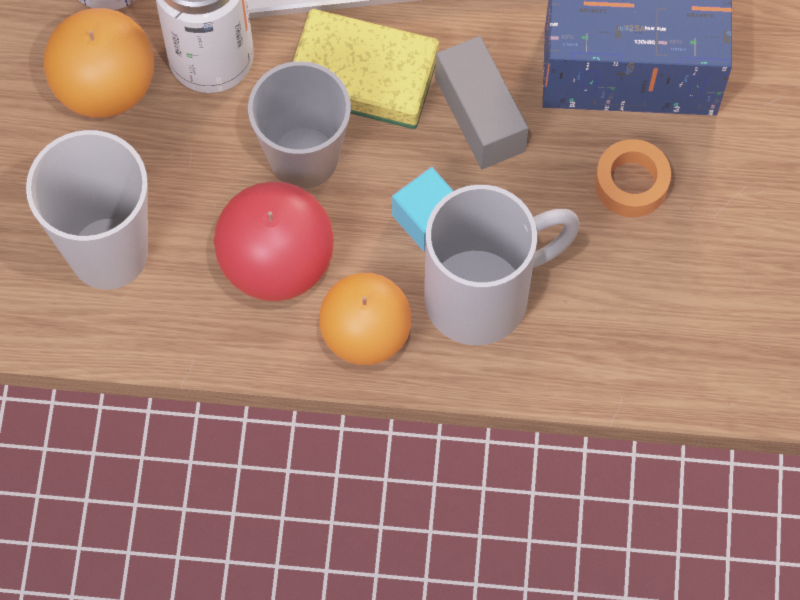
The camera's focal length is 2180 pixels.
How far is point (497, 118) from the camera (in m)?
1.478
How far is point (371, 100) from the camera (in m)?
1.498
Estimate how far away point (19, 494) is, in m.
2.290
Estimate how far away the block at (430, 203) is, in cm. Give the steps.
Real span ~ 4.4 cm
Opposite edges: (403, 227), (449, 187)
Span in the image = sqrt((449 - 403)**2 + (227 - 187)**2) = 61 px
Depth = focal length * real span / span in the image = 2180 * 4.4 / 61 = 157.2 cm
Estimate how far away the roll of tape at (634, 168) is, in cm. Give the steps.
Real span ~ 5.3 cm
Opposite edges: (623, 215), (641, 141)
Span in the image = sqrt((641 - 623)**2 + (215 - 141)**2) = 76 px
Depth = focal length * real span / span in the image = 2180 * 5.3 / 76 = 152.0 cm
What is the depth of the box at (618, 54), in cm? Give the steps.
Real span ~ 12.5 cm
Opposite edges: (544, 52), (731, 58)
Span in the image = sqrt((731 - 544)**2 + (58 - 52)**2) = 187 px
Depth = focal length * real span / span in the image = 2180 * 12.5 / 187 = 145.7 cm
